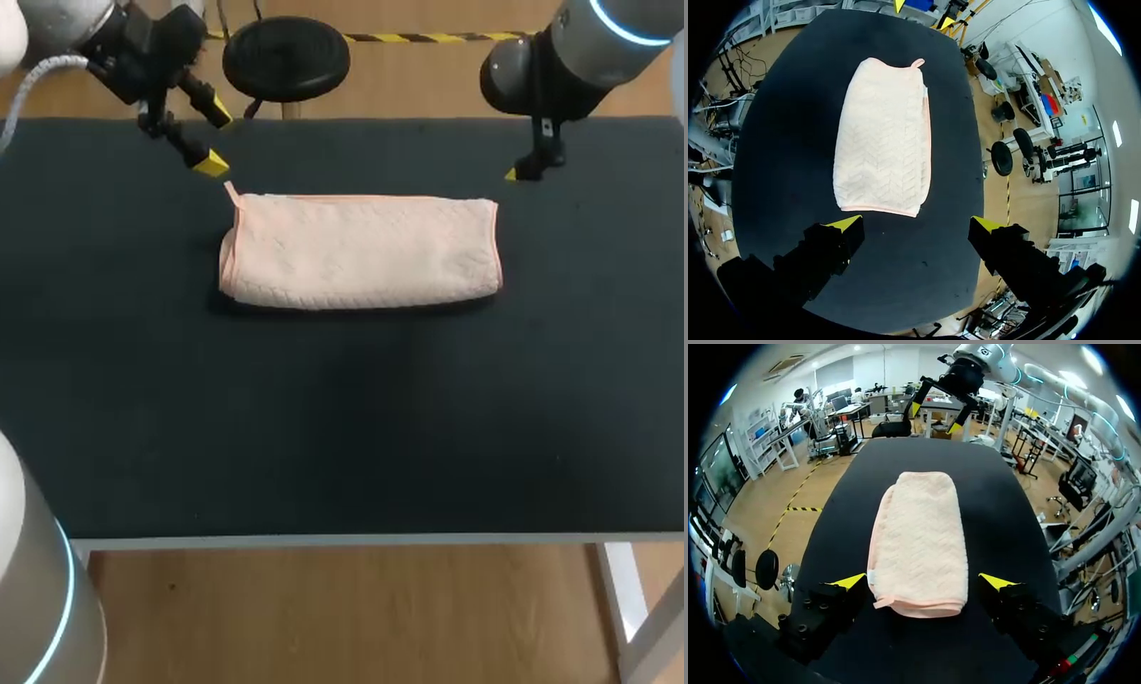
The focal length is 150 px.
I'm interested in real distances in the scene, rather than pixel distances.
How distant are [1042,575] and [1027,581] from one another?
0.06m

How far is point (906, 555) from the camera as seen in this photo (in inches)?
11.34

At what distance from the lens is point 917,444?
630 mm

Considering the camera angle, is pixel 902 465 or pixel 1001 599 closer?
pixel 1001 599

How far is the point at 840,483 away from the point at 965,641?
1.845 ft

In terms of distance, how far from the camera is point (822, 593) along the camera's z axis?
61 millimetres

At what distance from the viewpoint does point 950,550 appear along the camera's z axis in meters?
0.29

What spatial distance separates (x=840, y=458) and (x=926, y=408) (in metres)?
1.47

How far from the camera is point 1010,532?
14.15 inches

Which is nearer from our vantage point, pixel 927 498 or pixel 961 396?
pixel 961 396

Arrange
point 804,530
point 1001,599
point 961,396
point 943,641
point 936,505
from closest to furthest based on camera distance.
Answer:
1. point 1001,599
2. point 943,641
3. point 961,396
4. point 936,505
5. point 804,530

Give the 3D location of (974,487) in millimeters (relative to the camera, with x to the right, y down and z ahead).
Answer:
(178, -106, 461)

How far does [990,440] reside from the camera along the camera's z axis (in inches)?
90.06

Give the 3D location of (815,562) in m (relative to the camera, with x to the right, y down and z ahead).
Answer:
(-0.255, 0.103, 0.287)

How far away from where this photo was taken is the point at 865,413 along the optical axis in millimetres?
3130

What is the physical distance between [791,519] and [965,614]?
1.88 m

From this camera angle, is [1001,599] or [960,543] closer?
[1001,599]

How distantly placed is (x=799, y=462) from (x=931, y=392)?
3.01 m

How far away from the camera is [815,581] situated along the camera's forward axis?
259 mm

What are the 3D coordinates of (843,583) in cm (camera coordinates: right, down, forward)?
(-4.8, 4.0, 7.9)

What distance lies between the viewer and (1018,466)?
76.12 inches

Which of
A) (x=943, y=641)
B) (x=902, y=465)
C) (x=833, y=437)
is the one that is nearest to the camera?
(x=943, y=641)

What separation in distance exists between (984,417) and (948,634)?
469.9 cm
